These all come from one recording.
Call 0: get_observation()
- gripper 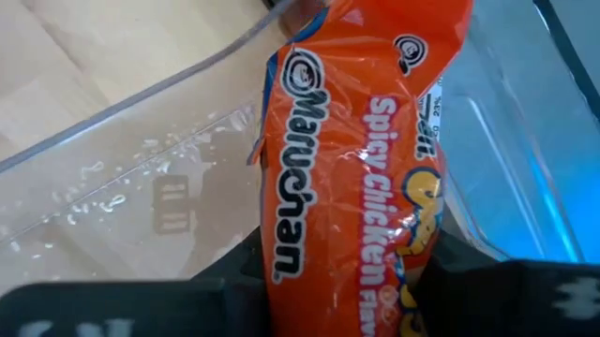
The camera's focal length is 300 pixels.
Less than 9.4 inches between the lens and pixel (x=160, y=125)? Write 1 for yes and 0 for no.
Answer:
1
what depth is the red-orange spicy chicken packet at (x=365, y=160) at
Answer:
2.5 inches.
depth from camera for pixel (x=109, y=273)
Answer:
6.0 inches.
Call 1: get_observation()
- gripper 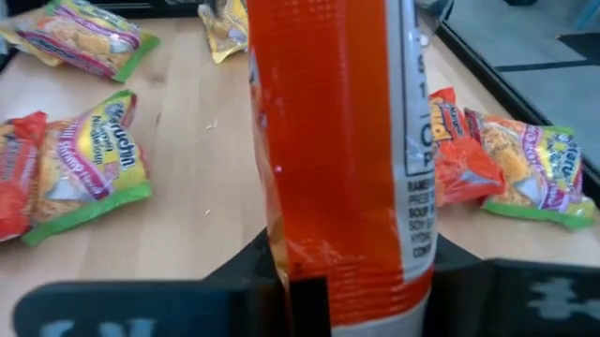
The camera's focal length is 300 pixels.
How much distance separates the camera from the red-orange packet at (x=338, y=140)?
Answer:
2.2 inches.
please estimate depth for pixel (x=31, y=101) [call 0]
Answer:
5.6 inches.
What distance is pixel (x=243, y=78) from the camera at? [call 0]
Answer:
6.4 inches.
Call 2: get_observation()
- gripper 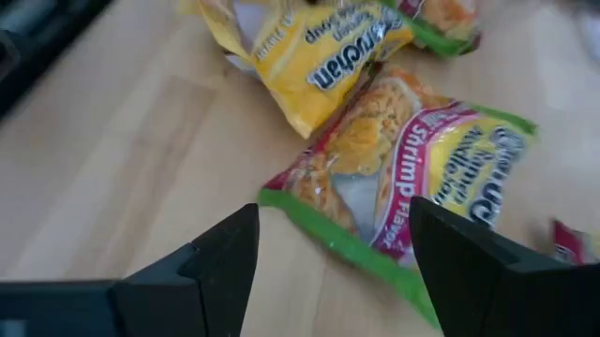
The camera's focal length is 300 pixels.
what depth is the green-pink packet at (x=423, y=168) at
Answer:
5.8 inches.
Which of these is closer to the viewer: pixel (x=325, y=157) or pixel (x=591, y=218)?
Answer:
Pixel (x=325, y=157).
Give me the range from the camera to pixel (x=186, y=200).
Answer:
6.3 inches.
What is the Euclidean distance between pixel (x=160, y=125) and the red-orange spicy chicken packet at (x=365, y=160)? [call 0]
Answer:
5.0 inches.
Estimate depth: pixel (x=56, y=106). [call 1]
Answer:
15.6 inches.
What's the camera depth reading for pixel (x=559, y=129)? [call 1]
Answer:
13.8 inches.
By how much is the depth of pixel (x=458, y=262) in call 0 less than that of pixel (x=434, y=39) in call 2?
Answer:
7.3 inches.
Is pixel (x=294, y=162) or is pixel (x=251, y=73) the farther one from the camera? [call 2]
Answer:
Pixel (x=251, y=73).
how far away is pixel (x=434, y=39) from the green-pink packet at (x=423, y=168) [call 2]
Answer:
6.0 inches.
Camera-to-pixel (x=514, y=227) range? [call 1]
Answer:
12.0 inches.
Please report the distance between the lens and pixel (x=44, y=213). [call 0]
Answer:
5.8 inches.
